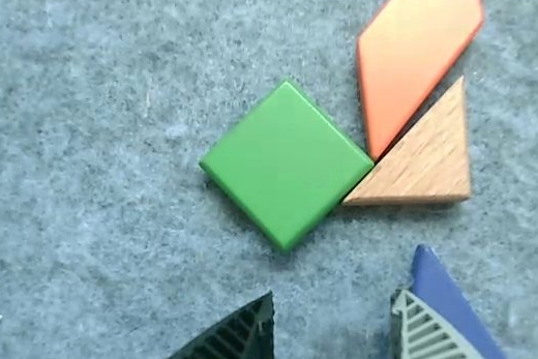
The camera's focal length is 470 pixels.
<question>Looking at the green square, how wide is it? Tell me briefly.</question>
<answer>The estimated width of the green square is 3.4 cm.</answer>
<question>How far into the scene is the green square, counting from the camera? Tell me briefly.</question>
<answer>The distance from the camera to the green square is 12.8 cm.</answer>
